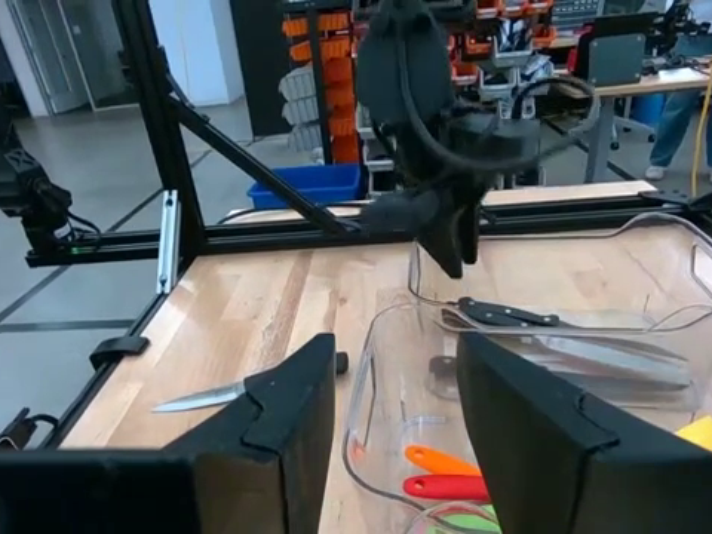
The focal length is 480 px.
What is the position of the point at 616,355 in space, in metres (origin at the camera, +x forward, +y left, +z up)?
(0.444, -0.244, -0.083)

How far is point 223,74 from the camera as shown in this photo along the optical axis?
504.5 cm

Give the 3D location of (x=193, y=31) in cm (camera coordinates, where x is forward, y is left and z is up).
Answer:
(488.6, 170.4, 246.4)

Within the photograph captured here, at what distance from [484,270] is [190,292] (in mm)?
399

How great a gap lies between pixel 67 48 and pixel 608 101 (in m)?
5.945

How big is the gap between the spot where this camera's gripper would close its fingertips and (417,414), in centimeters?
32.8

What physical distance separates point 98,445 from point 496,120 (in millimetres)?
443

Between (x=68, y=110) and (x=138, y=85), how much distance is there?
21.139 feet

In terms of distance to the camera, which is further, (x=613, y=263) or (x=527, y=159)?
(x=613, y=263)

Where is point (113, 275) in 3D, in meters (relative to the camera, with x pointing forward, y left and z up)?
(2.772, 1.445, -0.049)

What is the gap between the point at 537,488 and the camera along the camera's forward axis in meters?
0.069

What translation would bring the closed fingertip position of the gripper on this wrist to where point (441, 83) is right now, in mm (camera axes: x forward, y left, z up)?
(197, -46, 137)

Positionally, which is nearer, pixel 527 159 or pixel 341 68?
pixel 527 159

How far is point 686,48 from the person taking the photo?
2539mm

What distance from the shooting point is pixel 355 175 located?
249.0cm

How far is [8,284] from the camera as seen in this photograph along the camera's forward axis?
2789 millimetres

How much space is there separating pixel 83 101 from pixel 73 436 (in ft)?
22.073

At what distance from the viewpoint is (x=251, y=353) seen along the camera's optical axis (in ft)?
1.686

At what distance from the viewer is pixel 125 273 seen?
109.39 inches

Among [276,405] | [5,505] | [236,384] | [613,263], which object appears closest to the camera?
[5,505]

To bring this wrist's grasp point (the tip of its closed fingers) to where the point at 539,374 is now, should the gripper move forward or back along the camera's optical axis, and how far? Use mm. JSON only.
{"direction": "back", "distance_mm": 29}

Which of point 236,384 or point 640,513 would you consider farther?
point 236,384

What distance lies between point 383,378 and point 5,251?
3723 millimetres

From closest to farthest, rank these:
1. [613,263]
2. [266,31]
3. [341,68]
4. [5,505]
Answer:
[5,505] < [613,263] < [341,68] < [266,31]

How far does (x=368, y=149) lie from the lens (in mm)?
2444

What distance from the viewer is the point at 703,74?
2.088 m

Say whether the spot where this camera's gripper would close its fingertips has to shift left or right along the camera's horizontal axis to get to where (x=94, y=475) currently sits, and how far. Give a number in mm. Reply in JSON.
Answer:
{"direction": "left", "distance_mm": 27}
